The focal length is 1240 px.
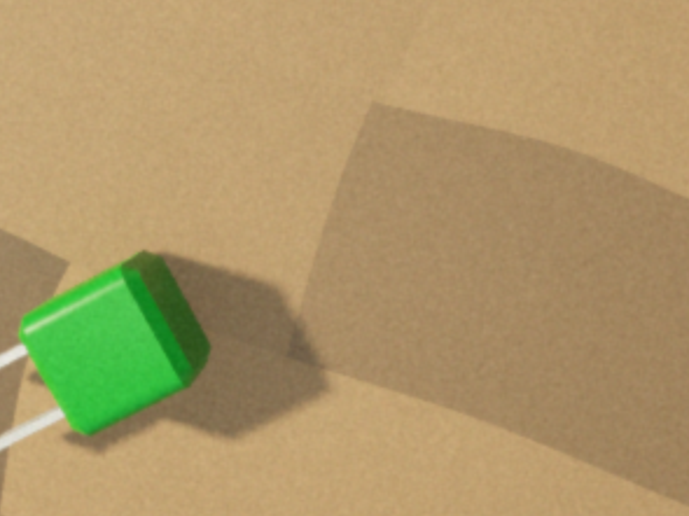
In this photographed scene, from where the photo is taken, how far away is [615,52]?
212mm

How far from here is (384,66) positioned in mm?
215

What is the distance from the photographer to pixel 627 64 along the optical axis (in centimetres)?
21.2

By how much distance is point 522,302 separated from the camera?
0.220 m

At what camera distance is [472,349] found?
0.222m

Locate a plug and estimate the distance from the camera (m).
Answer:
(108,346), 0.204 m

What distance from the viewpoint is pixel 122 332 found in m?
0.203

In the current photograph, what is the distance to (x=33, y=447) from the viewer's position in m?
0.231

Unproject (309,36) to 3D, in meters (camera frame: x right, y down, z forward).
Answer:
(-0.006, -0.038, 0.215)

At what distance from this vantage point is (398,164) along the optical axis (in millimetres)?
218
